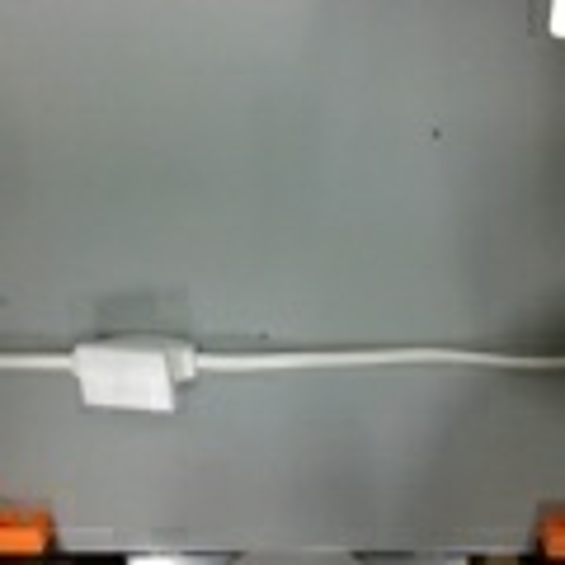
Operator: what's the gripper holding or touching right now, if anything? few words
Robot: Nothing that I can see
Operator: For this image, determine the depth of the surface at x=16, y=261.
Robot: 33.0 centimeters.
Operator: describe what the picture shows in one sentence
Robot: A white cable with a white block partway along it runs across a plain grey surface, with orange parts at the two bottom corners.
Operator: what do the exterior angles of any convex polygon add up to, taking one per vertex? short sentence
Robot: They always add up to 360 degrees.
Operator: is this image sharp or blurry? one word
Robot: Blurry
